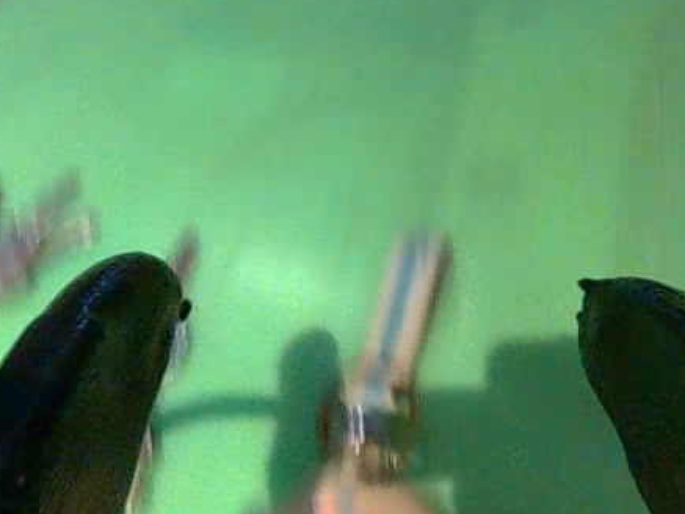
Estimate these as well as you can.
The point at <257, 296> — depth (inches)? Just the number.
6.9
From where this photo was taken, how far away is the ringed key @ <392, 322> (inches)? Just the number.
6.6
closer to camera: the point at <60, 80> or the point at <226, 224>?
point at <226, 224>
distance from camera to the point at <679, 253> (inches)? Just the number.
6.8
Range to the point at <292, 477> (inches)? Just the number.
5.9
